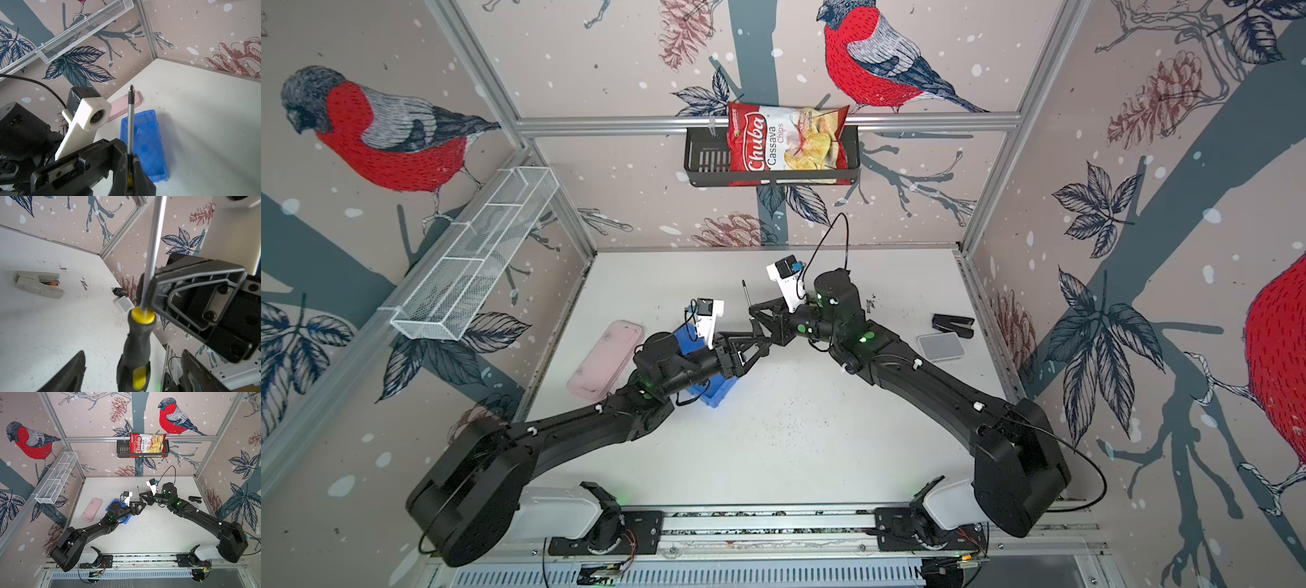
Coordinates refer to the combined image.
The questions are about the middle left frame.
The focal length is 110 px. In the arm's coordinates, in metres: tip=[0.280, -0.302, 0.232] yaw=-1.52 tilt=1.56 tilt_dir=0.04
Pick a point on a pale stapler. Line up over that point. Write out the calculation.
Pale stapler: at (39, 284)
Going straight down, the gripper lands at: (132, 354)
Error right in the picture ≈ -0.157 m
Error up in the picture ≈ 0.201 m
Picture right, in the arm's axes = (cos(yaw), sin(yaw)) = (cos(-1.52), sin(-1.52)) = (0.051, -0.999)
Picture up, in the arm's axes = (-sin(yaw), cos(yaw)) = (0.999, 0.051)
Move = error right × picture right + error up × picture up = -0.157 × (0.051, -0.999) + 0.201 × (0.999, 0.051) = (0.193, 0.167) m
Goal = tip + move = (0.280, -0.302) + (0.193, 0.167) = (0.473, -0.135) m
Distance to move = √(0.193² + 0.167²) = 0.255 m
Already lined up (within 0.02 m)? 0.255 ≥ 0.02, so no
